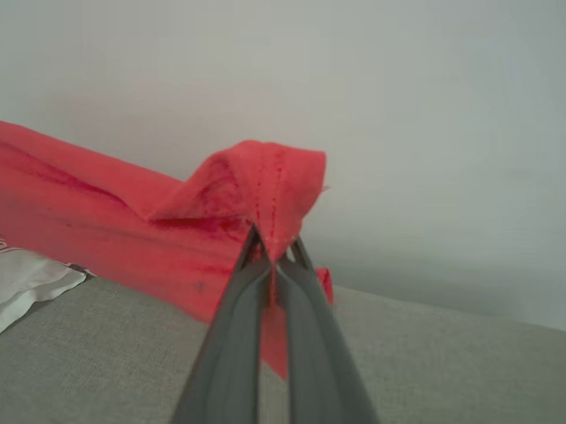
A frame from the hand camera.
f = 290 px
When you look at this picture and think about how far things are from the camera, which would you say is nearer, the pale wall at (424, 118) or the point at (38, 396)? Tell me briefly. The closer one is the point at (38, 396).
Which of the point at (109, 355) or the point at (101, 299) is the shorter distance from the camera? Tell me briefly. Looks like the point at (109, 355).
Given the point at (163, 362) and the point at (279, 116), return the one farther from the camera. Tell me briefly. The point at (279, 116) is further away.
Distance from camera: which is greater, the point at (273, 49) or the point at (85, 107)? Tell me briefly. The point at (85, 107) is deeper.
